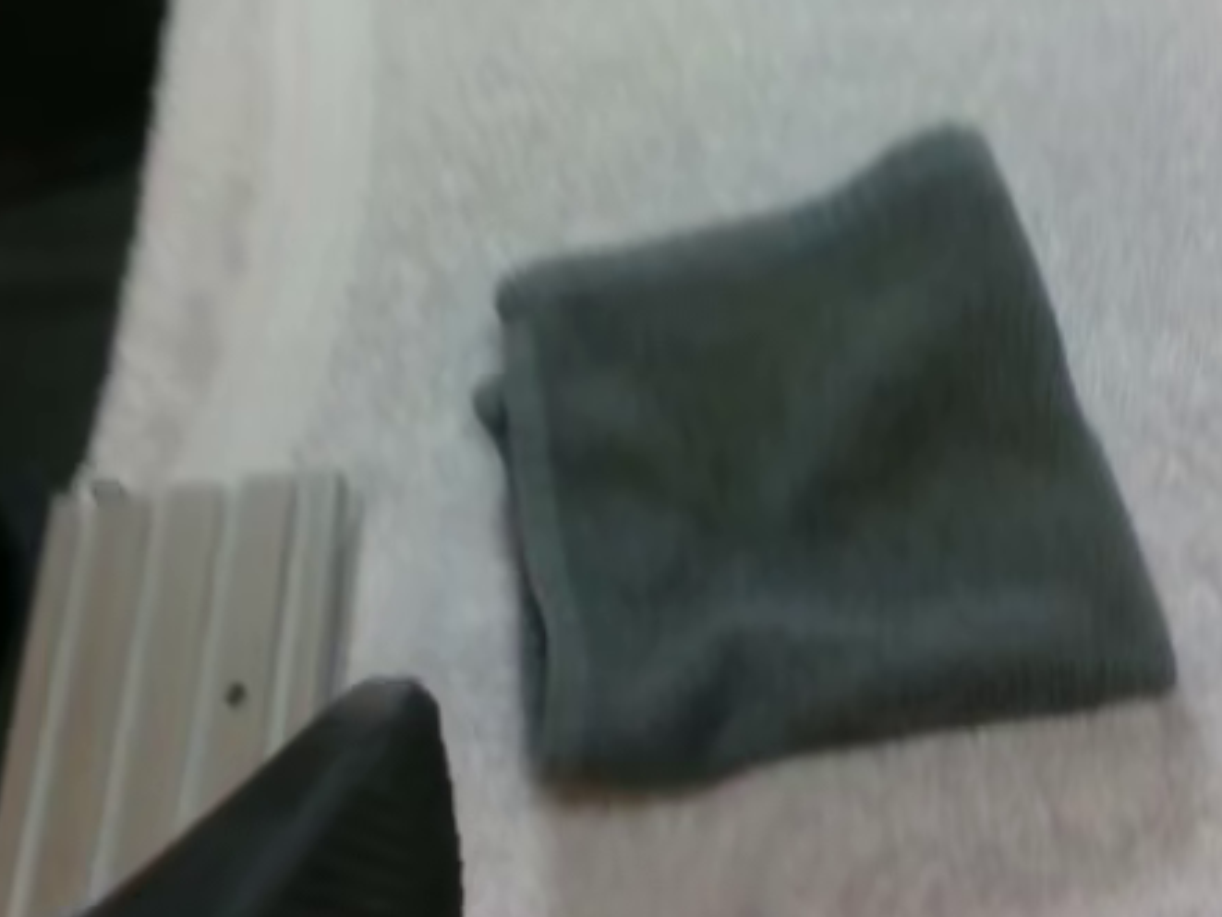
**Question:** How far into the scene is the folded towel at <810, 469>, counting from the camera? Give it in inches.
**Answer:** The folded towel at <810, 469> lies at roughly 16.1 inches from the camera.

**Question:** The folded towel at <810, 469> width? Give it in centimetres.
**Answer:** To fit around the folded towel at <810, 469>, the fingers should spread 13.8 centimetres.

